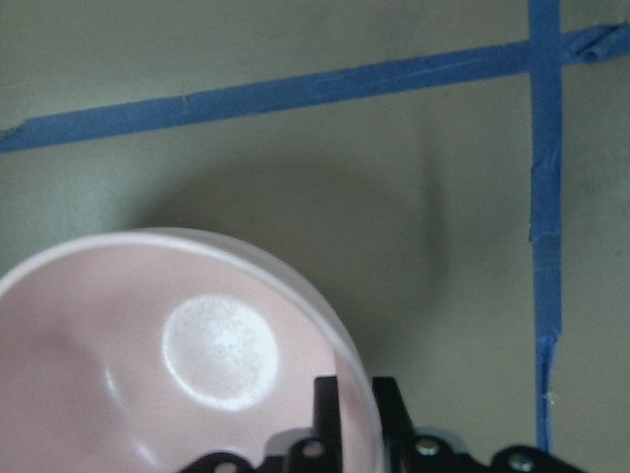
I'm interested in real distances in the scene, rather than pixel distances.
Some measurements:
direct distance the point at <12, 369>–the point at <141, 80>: 10.1 centimeters.
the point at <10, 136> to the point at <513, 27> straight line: 17.5 centimeters.
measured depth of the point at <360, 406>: 13.9 centimeters.
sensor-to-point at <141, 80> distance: 16.6 centimeters.
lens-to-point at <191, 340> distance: 18.4 centimeters.
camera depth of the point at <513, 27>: 15.9 centimeters.
